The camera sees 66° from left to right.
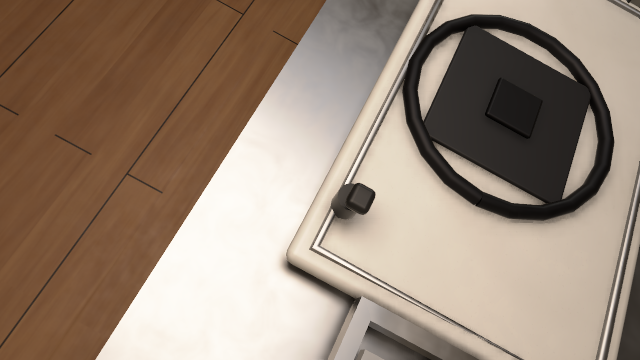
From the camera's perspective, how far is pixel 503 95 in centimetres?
76.8

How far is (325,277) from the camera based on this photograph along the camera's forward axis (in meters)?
0.637

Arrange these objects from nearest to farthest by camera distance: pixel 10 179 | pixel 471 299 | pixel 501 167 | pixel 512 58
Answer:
1. pixel 471 299
2. pixel 501 167
3. pixel 512 58
4. pixel 10 179

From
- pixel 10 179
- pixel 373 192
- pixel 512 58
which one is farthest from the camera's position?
pixel 10 179

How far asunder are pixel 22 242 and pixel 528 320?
4.569ft

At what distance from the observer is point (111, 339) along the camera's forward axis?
0.597 metres

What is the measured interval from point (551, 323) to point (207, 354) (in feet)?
1.522

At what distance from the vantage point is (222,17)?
1851 millimetres

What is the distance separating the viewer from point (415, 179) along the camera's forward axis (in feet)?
2.321

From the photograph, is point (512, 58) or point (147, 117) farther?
point (147, 117)

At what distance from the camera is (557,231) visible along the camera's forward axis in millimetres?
727

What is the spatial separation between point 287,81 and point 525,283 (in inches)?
18.14

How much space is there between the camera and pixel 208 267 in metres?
0.650

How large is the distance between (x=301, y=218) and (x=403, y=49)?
319 millimetres

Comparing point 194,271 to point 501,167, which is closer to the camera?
point 194,271

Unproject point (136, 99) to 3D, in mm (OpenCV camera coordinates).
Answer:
(-624, -274, 1667)

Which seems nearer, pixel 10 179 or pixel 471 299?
pixel 471 299

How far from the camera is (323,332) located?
25.68 inches

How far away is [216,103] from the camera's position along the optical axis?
1724mm

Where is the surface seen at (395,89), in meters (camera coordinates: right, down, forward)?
(0.115, -0.137, 0.744)

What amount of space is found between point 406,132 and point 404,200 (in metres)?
0.108

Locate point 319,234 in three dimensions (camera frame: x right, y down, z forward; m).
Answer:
(-0.001, 0.071, 0.642)

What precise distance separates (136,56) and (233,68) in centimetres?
33.7
